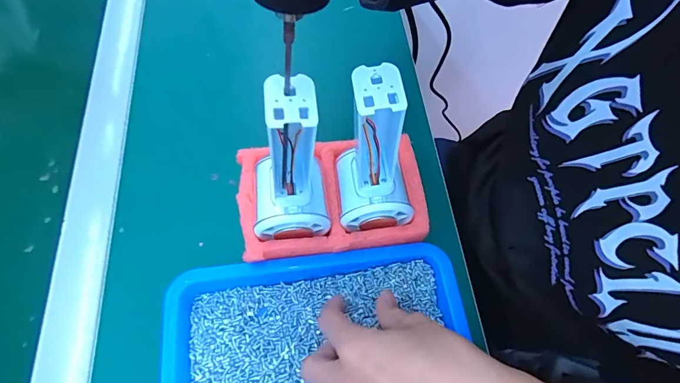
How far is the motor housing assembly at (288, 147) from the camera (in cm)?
25.7
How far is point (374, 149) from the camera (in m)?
0.237
